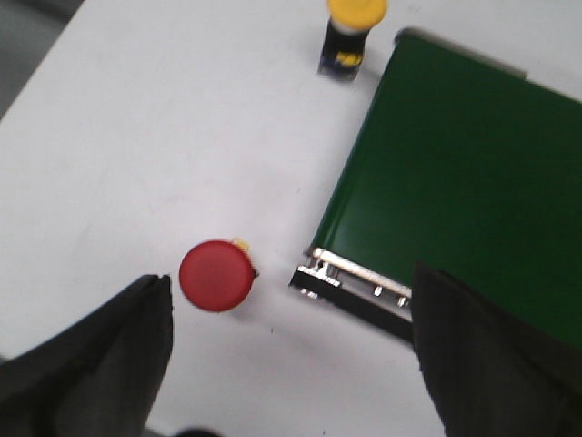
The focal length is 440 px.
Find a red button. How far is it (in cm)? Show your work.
Pixel: (216, 272)
Opposite edges: (190, 301), (241, 250)
Size in pixels = sqrt((241 - 190)^2 + (301 - 250)^2) = 72 px
Real size: about 3.6 cm
Depth = focal length * real size / size in pixels = 440 * 3.6 / 72 = 22.0 cm
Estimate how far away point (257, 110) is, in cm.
33.4
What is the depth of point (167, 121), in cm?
32.7
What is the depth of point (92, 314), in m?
0.090
